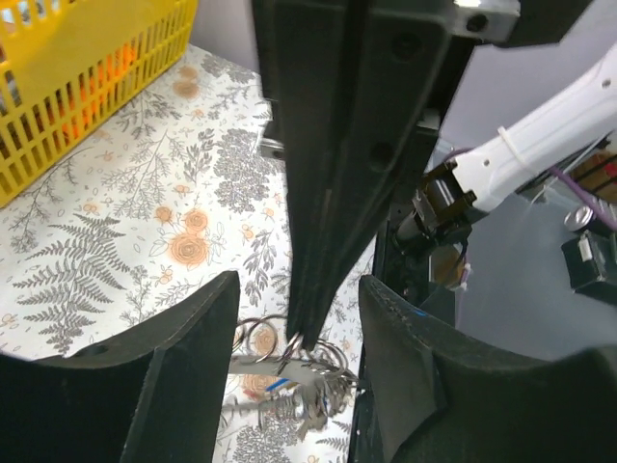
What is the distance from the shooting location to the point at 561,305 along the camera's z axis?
0.613m

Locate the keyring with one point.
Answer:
(275, 371)

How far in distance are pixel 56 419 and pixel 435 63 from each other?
11.2 centimetres

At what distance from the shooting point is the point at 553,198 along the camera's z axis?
76.6cm

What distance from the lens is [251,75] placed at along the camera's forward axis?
2.136 feet

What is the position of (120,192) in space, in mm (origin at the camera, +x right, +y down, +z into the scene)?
(-220, -52, 457)

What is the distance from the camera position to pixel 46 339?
0.353m

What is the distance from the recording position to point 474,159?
16.56 inches

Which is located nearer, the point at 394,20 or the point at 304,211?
the point at 394,20

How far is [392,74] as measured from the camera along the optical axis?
0.107 meters

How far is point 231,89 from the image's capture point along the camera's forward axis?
61.7 centimetres

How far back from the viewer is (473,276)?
0.581m

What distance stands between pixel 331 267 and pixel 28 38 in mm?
329

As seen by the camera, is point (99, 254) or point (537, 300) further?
point (537, 300)

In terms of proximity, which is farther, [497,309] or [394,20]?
[497,309]

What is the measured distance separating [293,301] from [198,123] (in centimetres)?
47.7

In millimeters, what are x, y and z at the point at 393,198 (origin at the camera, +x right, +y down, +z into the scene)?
(43, -17, 175)

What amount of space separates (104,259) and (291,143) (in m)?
0.358
